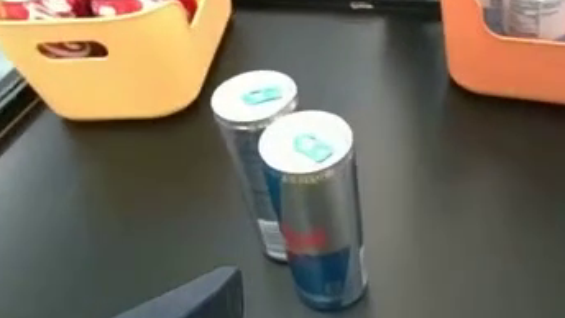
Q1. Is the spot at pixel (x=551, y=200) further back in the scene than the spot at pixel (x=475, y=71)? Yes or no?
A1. No.

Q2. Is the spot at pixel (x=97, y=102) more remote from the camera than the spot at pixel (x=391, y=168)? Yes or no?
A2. Yes.

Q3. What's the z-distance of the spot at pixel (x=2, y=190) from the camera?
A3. 20.7 inches.

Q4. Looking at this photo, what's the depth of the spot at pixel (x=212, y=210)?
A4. 18.2 inches.

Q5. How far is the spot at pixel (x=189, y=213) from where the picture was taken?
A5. 18.3 inches.

